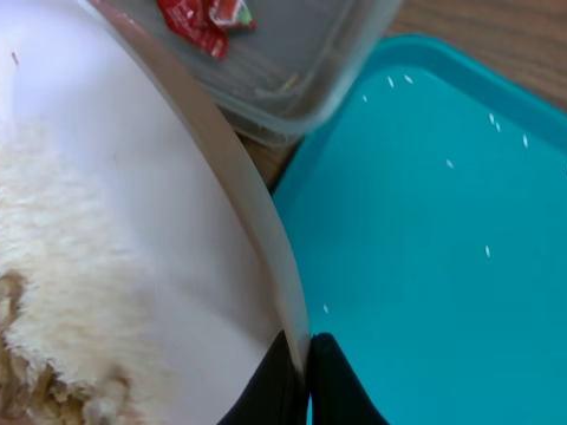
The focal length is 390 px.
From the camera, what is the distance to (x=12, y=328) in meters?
0.149

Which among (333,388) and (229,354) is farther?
(229,354)

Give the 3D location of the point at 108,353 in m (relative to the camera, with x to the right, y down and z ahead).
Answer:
(-0.063, 0.051, 0.142)

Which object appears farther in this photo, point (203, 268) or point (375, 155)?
point (375, 155)

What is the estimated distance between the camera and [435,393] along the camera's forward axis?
265 millimetres

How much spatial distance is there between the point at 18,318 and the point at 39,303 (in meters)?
0.012

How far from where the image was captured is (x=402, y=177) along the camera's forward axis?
24.7 cm

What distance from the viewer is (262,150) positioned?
0.251 meters

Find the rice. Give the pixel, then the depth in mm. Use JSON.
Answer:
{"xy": [69, 283], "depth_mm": 140}

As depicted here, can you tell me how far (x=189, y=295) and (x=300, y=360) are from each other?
56 millimetres

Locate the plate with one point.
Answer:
(104, 106)

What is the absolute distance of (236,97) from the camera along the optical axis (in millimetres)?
246

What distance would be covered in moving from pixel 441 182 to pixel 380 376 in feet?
0.460

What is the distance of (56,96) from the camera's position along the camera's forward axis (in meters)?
0.125

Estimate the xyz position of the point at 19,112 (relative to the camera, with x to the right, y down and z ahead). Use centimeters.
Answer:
(-8.9, -3.4, 13.3)

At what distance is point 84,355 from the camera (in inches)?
5.69

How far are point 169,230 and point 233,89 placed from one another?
151 millimetres

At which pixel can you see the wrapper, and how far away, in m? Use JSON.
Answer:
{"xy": [204, 18], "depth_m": 0.233}

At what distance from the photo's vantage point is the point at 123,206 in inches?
5.00

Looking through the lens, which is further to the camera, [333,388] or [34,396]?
[34,396]
